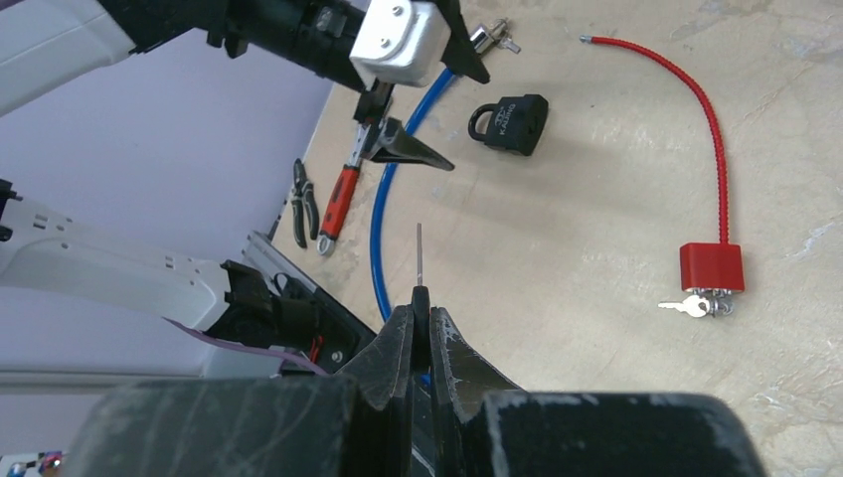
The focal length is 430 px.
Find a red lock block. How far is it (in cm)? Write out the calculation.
Pixel: (710, 260)
Endpoints: (712, 243), (712, 288)
Size in pixels = 288 - 243 = 45 px
Real size: about 2.9 cm
Depth = focal length * real size / size in pixels = 430 * 2.9 / 45 = 27.7 cm
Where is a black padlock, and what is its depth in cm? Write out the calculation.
Pixel: (519, 113)
Endpoints: (501, 149), (513, 98)
Size in pixels = sqrt((513 - 501)^2 + (149 - 98)^2) = 52 px
Real size: about 5.2 cm
Depth = focal length * real size / size in pixels = 430 * 5.2 / 52 = 43.0 cm
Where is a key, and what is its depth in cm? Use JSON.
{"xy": [695, 305], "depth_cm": 29.6}
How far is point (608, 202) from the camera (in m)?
0.36
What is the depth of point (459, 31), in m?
0.35
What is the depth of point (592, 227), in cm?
36.1
